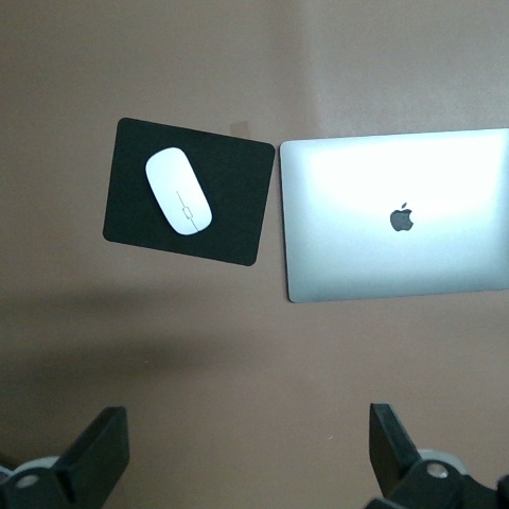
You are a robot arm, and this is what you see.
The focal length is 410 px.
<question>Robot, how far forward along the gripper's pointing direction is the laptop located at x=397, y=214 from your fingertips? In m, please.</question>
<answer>0.380 m</answer>
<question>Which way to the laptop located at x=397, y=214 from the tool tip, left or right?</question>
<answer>right</answer>
